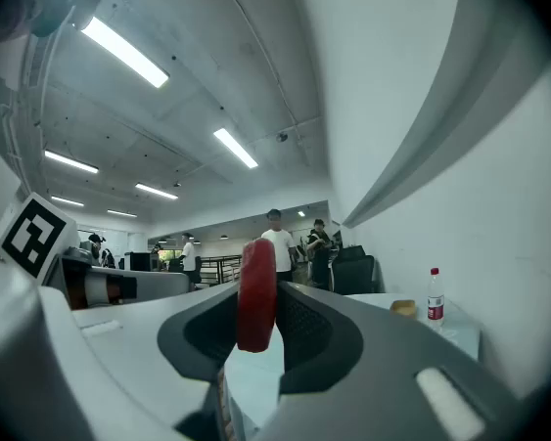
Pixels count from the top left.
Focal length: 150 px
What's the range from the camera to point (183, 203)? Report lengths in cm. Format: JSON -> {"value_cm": 508}
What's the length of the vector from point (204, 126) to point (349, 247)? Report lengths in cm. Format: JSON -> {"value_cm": 311}
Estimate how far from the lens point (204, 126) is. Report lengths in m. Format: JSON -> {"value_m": 2.27}
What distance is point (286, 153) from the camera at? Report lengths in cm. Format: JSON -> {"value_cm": 313}
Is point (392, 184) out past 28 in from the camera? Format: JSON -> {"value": true}
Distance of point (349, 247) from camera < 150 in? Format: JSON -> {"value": true}
